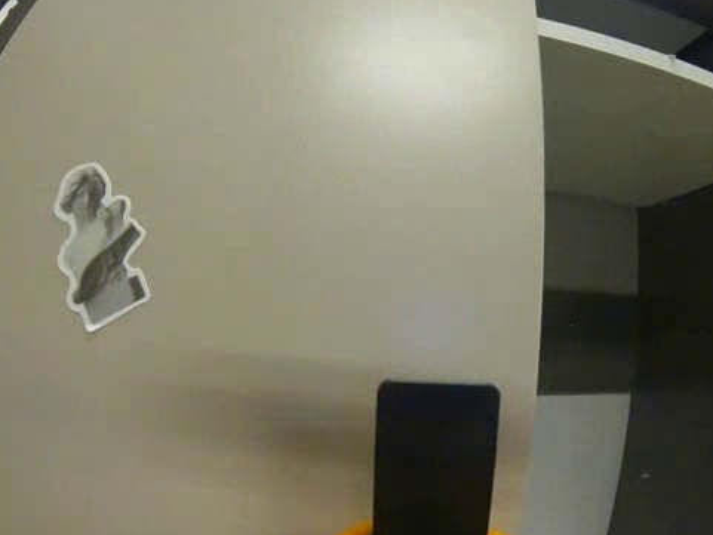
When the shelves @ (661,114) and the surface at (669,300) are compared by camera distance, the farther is the surface at (669,300).
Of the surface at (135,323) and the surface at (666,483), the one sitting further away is the surface at (666,483).
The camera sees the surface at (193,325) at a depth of 14.5 centimetres.
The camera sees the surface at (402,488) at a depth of 10.8 centimetres.
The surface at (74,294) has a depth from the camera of 14.5 centimetres.
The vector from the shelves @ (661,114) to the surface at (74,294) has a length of 33.6 centimetres.
